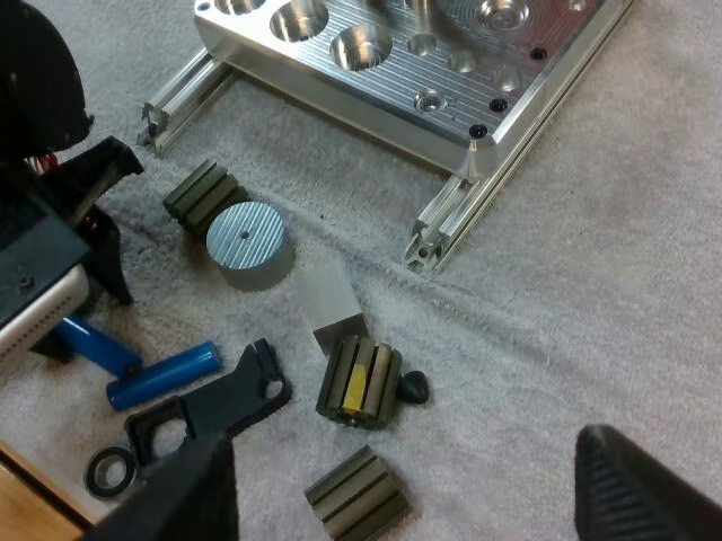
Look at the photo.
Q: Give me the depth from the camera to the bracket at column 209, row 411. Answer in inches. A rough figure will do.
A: 15
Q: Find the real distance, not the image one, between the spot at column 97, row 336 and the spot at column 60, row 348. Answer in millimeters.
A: 29
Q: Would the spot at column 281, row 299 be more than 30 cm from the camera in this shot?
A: yes
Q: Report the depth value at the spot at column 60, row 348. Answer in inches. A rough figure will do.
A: 16
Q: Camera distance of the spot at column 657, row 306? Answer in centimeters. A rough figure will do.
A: 40
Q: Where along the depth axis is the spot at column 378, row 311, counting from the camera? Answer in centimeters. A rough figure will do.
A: 42
